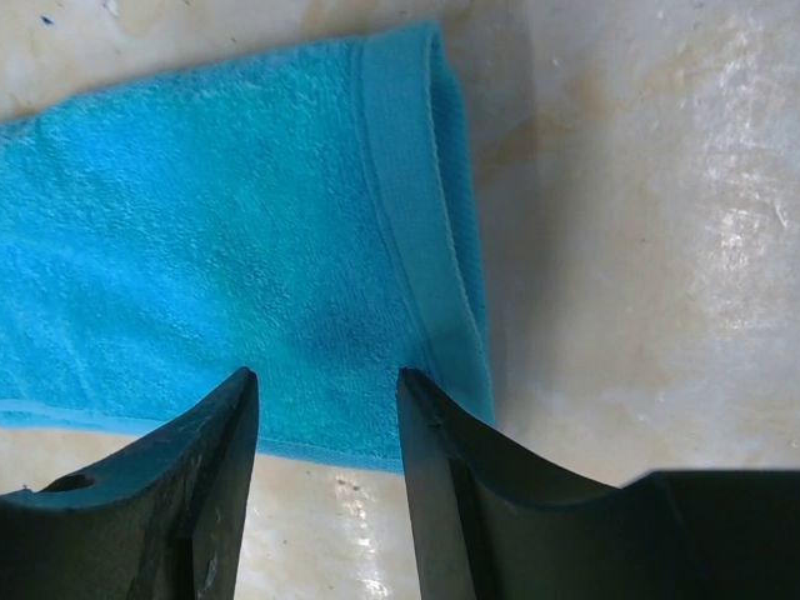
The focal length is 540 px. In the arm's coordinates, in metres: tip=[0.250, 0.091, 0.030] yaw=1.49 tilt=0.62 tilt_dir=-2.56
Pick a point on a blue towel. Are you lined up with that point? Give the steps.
Blue towel: at (191, 228)
Where the gripper would land if lowered vertically: (349, 357)
Offset right in the picture ≈ -0.051 m
Offset up in the picture ≈ 0.035 m
Picture right, in the arm's axes = (cos(yaw), sin(yaw)) = (cos(1.49), sin(1.49)) = (0.081, 0.997)
Picture up, in the arm's axes = (-sin(yaw), cos(yaw)) = (-0.997, 0.081)
Move = offset right × picture right + offset up × picture up = -0.051 × (0.081, 0.997) + 0.035 × (-0.997, 0.081) = (-0.039, -0.048) m
Target = tip + move = (0.250, 0.091) + (-0.039, -0.048) = (0.211, 0.043) m
Length of the move = √((-0.039)² + (-0.048)²) = 0.062 m
Lined up (within 0.02 m)? 0.062 ≥ 0.02, so no
